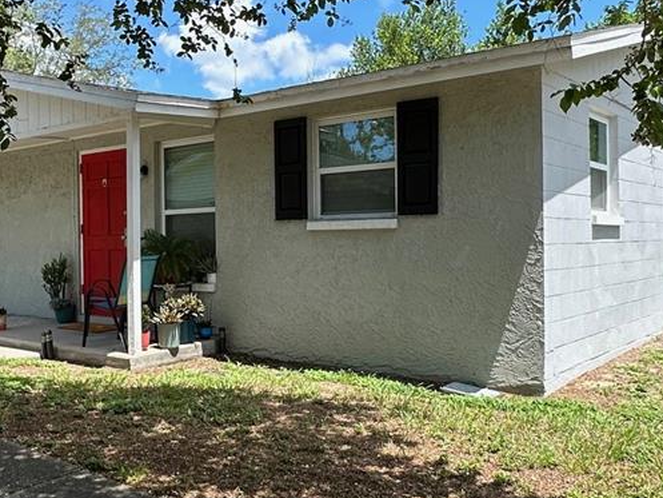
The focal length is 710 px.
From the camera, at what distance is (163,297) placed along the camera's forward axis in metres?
7.88

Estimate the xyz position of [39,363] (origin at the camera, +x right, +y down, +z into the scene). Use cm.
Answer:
(-321, 127, 736)

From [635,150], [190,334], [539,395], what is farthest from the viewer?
[635,150]

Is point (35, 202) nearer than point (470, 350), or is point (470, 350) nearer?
point (470, 350)

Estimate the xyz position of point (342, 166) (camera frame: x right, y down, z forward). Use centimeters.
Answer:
(7, -87, 748)

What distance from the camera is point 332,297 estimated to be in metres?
7.42

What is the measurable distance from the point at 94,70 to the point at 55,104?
62.4 ft

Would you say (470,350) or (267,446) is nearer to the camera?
(267,446)

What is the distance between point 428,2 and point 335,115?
270 cm

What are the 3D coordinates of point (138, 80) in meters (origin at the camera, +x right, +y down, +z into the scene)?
(-7.71, -6.68, 27.08)

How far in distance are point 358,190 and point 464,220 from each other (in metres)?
1.21

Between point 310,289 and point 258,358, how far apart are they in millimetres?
1060

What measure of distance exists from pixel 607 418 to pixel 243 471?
3028 mm

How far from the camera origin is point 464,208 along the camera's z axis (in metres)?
6.73

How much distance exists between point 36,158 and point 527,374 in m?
7.38

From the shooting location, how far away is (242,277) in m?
8.01

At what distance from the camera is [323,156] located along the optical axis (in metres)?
7.58

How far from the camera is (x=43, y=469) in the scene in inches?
160

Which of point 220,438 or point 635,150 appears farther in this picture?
point 635,150

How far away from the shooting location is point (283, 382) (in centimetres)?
670

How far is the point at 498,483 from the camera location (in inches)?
169

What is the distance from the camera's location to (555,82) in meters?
6.69

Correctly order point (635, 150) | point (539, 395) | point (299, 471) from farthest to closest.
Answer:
1. point (635, 150)
2. point (539, 395)
3. point (299, 471)
